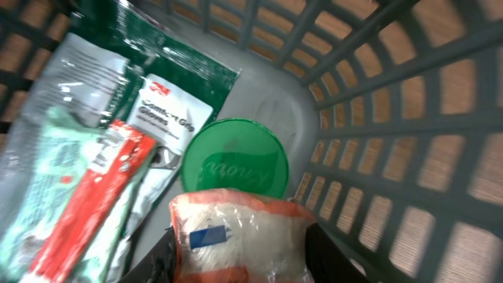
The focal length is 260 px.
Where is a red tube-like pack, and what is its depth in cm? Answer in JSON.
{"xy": [126, 145], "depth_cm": 19.1}
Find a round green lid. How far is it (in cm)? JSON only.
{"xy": [250, 170], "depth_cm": 14.6}
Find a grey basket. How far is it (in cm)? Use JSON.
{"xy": [369, 82], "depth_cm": 16.0}
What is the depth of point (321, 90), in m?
0.21
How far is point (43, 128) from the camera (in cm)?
18.7
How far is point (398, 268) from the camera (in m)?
0.11
